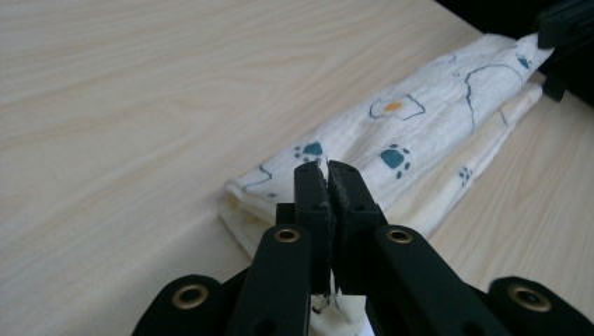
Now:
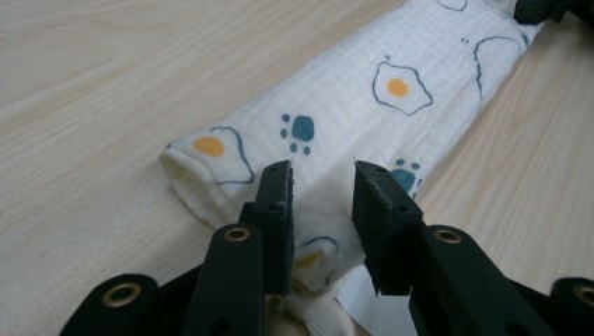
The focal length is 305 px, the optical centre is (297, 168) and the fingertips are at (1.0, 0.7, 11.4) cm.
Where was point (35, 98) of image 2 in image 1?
[131, 165]
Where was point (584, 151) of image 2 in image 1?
[585, 225]
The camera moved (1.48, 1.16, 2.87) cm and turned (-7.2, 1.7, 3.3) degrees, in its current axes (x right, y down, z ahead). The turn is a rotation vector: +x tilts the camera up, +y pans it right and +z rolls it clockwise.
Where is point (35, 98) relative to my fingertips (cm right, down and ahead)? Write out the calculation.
Same point in image 1: (131, 165)
Lens distortion: small
With the camera's turn undone = (131, 165) rotated by (7.2, -1.7, -3.3) degrees = (117, 136)
Shift in x = 117 − 35 = 82 px
Pixels from centre = 117 − 297 = -180 px
Depth = (focal length × move right − pixels from centre × move ahead) / shift = (305 × 1.48 − (-180) × 2.87) / 82 = (451.4 − (-516.6)) / 82 = 968 / 82 = 11.8 cm
Right of the camera = (x − centre x) × depth / focal length = (35 − 297) × 11.8 / 305 = -10.1 cm
Down from the camera = (y − centre y) × depth / focal length = (98 − 168) × 11.8 / 305 = -2.7 cm
From the fingertips = (right, down, depth) − fingertips = (-10.1, -2.7, 11.8) − (1.0, 0.7, 11.4) = (-11.1, -3.4, 0.4) cm
Would closing now pinch that exact spot? no
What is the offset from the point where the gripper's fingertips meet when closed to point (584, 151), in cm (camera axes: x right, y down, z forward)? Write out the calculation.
Same point in image 1: (585, 225)
Lens distortion: small
With the camera's turn undone = (585, 225) rotated by (7.2, -1.7, -3.3) degrees = (567, 169)
Shift in y = 169 − 151 = 18 px
Pixels from centre = 169 − 168 = 1 px
Depth = (focal length × move down − pixels from centre × move ahead) / shift = (305 × 1.16 − 1 × 2.87) / 18 = (353.8 − 2.87) / 18 = 350.93 / 18 = 19.5 cm
Right of the camera ≈ 18.6 cm
Down from the camera ≈ -1.1 cm
From the fingertips = (right, down, depth) − fingertips = (18.6, -1.1, 19.5) − (1.0, 0.7, 11.4) = (17.6, -1.8, 8.1) cm
Would closing now pinch that exact spot? no
